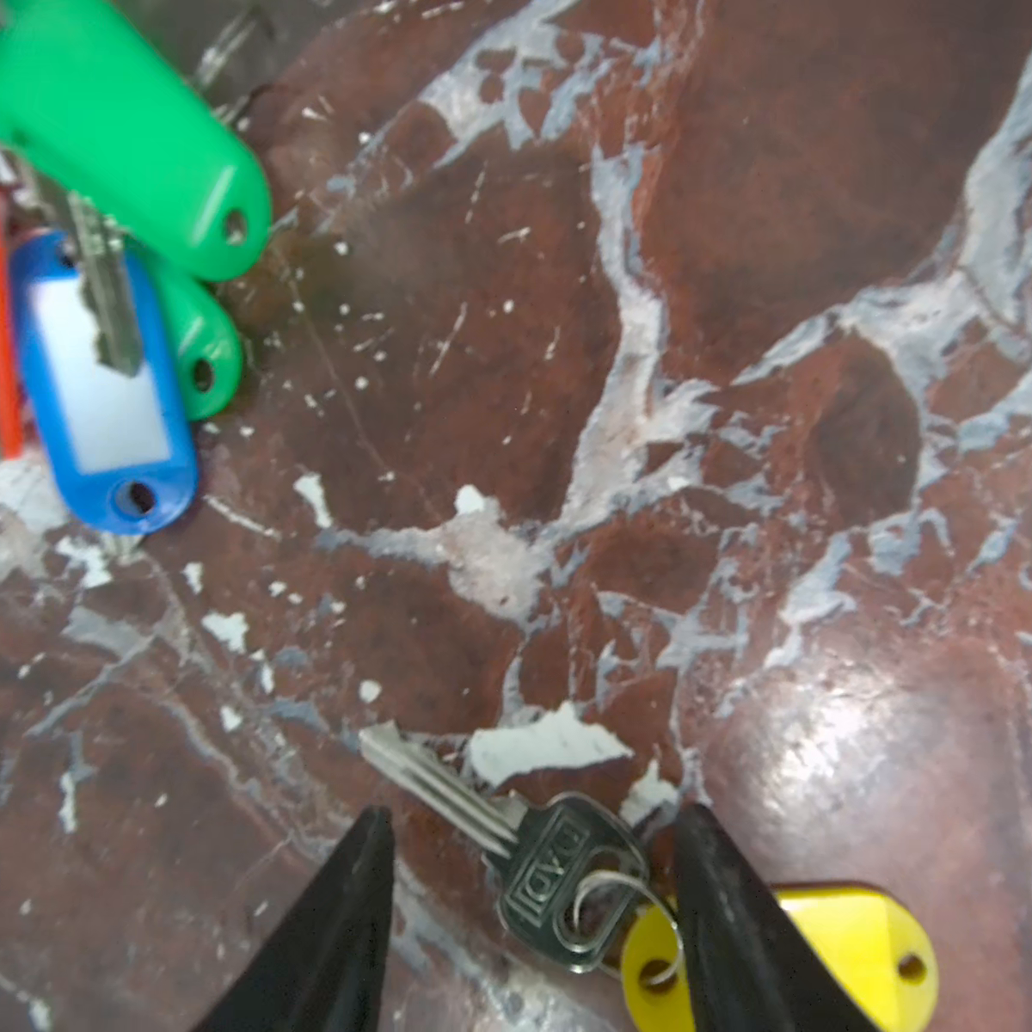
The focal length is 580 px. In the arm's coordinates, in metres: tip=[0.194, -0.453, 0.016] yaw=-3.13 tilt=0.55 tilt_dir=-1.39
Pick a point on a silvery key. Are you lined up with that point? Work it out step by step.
Silvery key: at (541, 867)
Where the gripper would land: (530, 838)
Gap right in the picture ≈ 0.002 m
Gap up in the picture ≈ -0.004 m
Picture right, in the arm's axes = (cos(yaw), sin(yaw)) = (cos(-3.13), sin(-3.13)) = (-1.000, -0.012)
Picture up, in the arm's axes = (-sin(yaw), cos(yaw)) = (0.012, -1.000)
Move = gap right × picture right + gap up × picture up = 0.002 × (-1.000, -0.012) + (-0.004) × (0.012, -1.000) = (-0.002, 0.004) m
Target = tip + move = (0.194, -0.453) + (-0.002, 0.004) = (0.192, -0.449) m
Distance to move = √((-0.002)² + 0.004²) = 0.004 m
Lined up (within 0.02 m)? 0.004 < 0.02, so yes
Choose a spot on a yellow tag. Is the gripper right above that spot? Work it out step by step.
Yellow tag: at (863, 938)
Where the gripper would land: (530, 838)
Gap right in the picture ≈ 0.053 m
Gap up in the picture ≈ -0.013 m
Picture right, in the arm's axes = (cos(yaw), sin(yaw)) = (cos(-3.13), sin(-3.13)) = (-1.000, -0.012)
Picture up, in the arm's axes = (-sin(yaw), cos(yaw)) = (0.012, -1.000)
Move = gap right × picture right + gap up × picture up = 0.053 × (-1.000, -0.012) + (-0.013) × (0.012, -1.000) = (-0.053, 0.012) m
Target = tip + move = (0.194, -0.453) + (-0.053, 0.012) = (0.141, -0.441) m
Distance to move = √((-0.053)² + 0.012²) = 0.054 m
Lined up (within 0.02 m)? 0.054 ≥ 0.02, so no
